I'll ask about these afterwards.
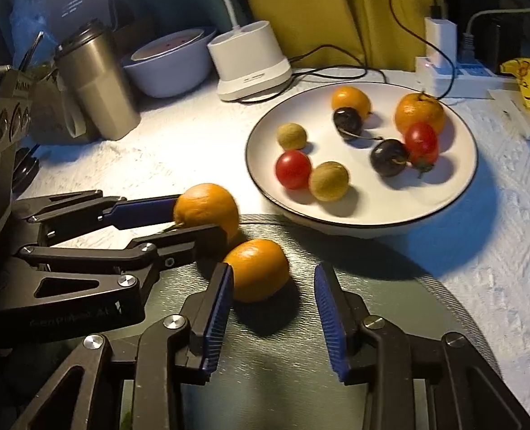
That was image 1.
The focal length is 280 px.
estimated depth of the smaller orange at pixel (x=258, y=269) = 13.5 centimeters
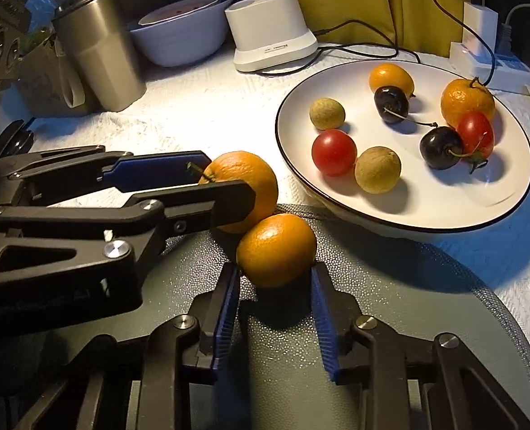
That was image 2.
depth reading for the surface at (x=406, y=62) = 19.2 centimeters
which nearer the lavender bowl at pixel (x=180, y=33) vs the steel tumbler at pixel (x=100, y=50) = the steel tumbler
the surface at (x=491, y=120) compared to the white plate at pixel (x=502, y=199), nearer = the white plate at pixel (x=502, y=199)
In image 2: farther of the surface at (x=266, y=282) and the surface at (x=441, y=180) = the surface at (x=441, y=180)
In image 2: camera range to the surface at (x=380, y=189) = 13.9 centimeters
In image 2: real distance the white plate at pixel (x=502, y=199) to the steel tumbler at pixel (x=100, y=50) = 38.5 centimeters
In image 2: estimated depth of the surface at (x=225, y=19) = 29.8 centimeters
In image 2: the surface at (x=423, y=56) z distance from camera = 25.7 centimeters
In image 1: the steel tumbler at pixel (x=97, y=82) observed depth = 27.5 centimeters
